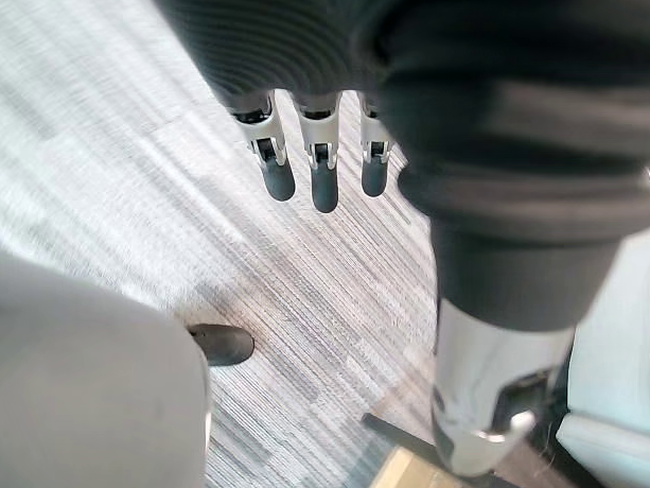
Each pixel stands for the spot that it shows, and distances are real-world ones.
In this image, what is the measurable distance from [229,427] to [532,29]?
0.603m

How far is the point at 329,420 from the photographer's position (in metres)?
0.578

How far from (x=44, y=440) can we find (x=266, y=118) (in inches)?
5.38

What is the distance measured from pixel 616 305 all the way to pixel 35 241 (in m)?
0.970

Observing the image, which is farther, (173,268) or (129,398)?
(173,268)

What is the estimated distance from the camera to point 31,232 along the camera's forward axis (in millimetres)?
463

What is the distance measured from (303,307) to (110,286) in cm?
30.7

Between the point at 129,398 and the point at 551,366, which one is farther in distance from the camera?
the point at 129,398

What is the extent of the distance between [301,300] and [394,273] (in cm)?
22.3

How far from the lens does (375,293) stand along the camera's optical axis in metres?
0.665

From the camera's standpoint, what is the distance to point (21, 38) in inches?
19.77

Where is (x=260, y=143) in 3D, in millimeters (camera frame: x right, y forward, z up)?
(-28, 141, 44)

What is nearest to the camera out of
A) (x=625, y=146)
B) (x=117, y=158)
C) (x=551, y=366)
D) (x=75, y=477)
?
(x=625, y=146)

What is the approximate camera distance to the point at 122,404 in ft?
0.451

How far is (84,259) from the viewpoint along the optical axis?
482 millimetres

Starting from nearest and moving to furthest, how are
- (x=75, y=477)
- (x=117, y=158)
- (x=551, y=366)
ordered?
(x=551, y=366) → (x=75, y=477) → (x=117, y=158)

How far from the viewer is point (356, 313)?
0.638m

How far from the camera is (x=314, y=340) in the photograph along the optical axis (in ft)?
1.954

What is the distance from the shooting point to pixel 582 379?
57.5 cm

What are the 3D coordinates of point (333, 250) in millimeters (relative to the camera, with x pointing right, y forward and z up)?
(18, 646, -14)

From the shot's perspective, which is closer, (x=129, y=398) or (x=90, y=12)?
(x=129, y=398)

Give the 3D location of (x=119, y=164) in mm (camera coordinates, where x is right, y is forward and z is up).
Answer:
(-325, 521, 125)
